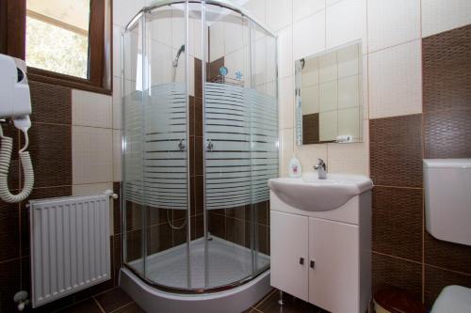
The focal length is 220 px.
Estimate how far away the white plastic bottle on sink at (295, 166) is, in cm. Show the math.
Edge pixels: (294, 155), (294, 177)
Physical span ≈ 16.4 cm
Span in the image = 177 - 155 = 22 px
Distance from the camera = focal length · physical span / span in the image = 220 · 16.4 / 22 = 164.0 cm
